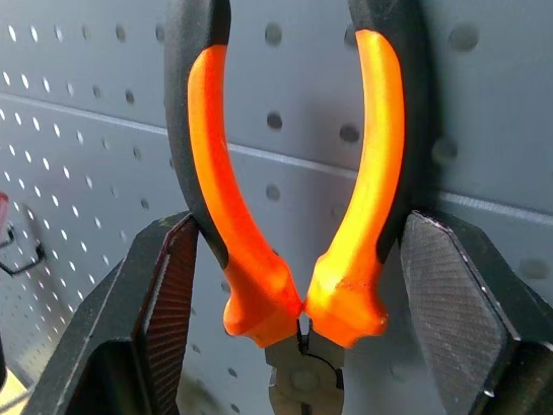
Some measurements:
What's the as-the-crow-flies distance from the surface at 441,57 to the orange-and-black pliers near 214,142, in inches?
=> 2.3 inches or so.
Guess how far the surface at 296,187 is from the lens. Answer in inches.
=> Somewhere near 5.4 inches.
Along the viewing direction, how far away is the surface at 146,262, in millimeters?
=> It's about 71 millimeters away.
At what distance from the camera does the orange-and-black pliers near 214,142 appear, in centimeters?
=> That's 8.2 centimeters.
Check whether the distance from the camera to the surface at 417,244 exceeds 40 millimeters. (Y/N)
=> Y.
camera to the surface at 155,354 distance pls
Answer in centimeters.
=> Maybe 6.4 centimeters.
